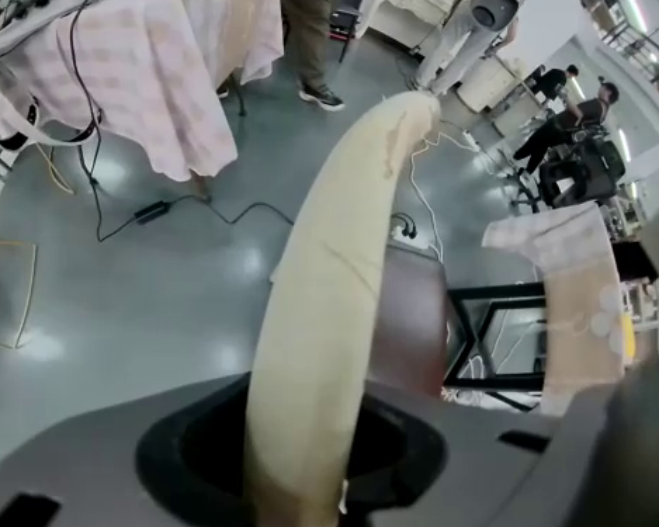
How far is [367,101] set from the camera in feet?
4.163

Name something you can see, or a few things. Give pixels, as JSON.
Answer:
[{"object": "cream backrest", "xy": [328, 321]}]

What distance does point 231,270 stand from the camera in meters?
0.671

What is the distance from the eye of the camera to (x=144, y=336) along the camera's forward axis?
19.57 inches

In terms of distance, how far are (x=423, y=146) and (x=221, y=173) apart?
132.1 cm

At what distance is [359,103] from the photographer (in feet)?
4.022

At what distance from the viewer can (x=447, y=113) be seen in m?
1.770

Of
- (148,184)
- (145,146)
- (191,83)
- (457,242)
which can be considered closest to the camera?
(191,83)

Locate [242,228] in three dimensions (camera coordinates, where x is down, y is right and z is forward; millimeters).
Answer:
(-132, -315, 723)

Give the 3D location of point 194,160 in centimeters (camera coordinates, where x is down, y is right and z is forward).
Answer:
(-25.9, -32.1, 42.4)

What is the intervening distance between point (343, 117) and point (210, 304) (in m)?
1.216

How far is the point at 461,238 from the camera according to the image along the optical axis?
3.998 feet

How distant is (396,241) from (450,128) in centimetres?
152.6

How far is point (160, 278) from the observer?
1.850ft

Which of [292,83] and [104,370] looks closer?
[104,370]

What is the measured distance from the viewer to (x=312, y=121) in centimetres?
101.1

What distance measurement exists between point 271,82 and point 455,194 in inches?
53.07

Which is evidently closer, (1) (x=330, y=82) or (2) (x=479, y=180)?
(1) (x=330, y=82)
